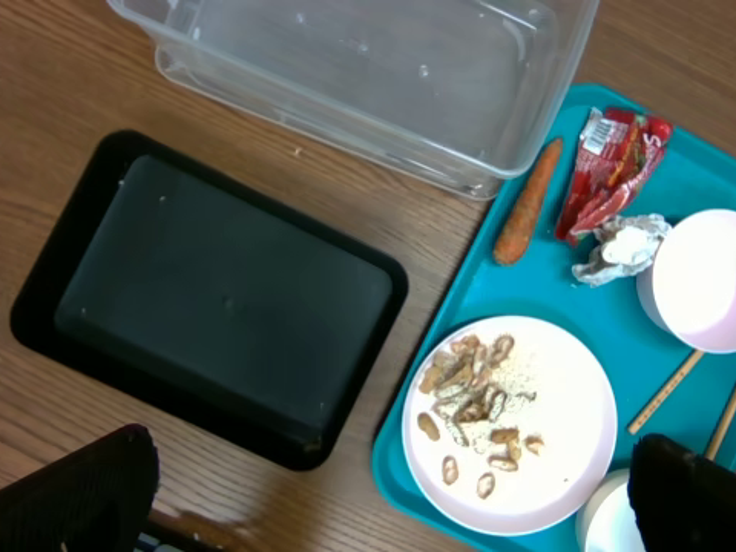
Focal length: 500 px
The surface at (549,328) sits 42cm from the camera.
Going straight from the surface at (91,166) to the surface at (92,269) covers 9cm.
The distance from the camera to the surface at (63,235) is 40cm.
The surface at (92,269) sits 43cm from the camera.
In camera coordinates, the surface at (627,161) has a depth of 42cm.
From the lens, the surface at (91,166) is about 39cm away.
